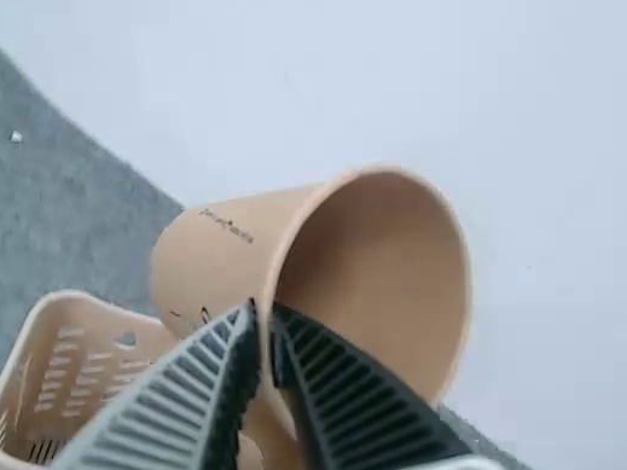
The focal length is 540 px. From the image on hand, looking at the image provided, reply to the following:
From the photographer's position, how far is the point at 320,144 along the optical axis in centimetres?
44.8

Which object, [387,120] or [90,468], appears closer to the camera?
[90,468]

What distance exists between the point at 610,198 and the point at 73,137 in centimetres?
44.0

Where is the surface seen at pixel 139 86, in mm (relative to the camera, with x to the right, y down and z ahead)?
(-149, -127, 475)

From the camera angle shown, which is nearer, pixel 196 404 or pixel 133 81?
pixel 196 404

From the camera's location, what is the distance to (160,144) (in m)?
0.489

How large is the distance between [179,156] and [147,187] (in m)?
0.039

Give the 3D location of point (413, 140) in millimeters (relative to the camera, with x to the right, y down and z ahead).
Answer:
(78, -73, 426)

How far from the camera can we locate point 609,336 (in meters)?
0.435

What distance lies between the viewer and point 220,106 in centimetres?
46.2

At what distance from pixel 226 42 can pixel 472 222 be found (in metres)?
0.243

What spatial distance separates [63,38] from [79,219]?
165mm

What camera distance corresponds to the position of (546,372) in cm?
46.1

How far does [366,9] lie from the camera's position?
1.319ft

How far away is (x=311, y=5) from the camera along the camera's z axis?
0.411 m

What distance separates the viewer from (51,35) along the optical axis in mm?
481

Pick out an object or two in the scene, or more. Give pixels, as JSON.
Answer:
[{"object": "held paper cup", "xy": [221, 260]}]
